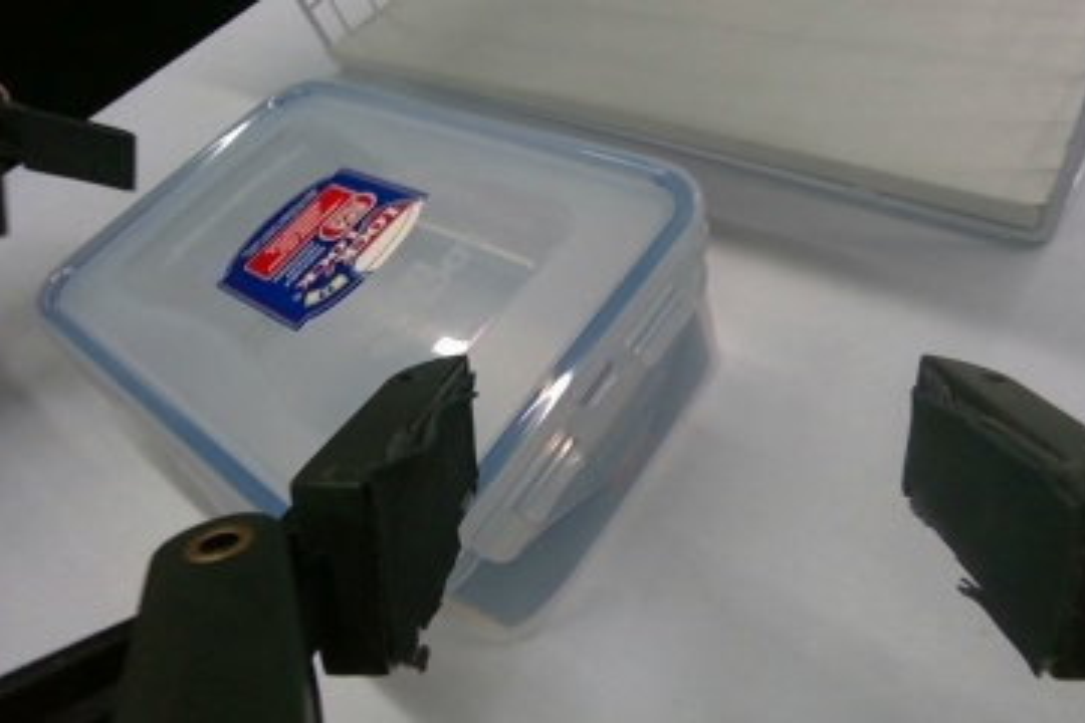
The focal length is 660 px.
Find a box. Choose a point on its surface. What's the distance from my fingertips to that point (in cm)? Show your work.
Where the fingertips would meet: at (686, 399), depth ≈ 11.2 cm
Box: at (516, 263), depth ≈ 16.3 cm
Ahead = object depth - fingertip depth = 16.3 - 11.2 = 5.1 cm
Right of the fingertips ≈ -3.8 cm
Down from the fingertips ≈ -3.1 cm
Straight-line distance = sqrt(ahead^2 + right^2 + down^2) = sqrt(5.1^2 + (-3.8)^2 + (-3.1)^2) = 7.1 cm
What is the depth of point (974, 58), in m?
0.245
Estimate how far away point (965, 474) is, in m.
0.085
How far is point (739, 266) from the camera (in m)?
0.236
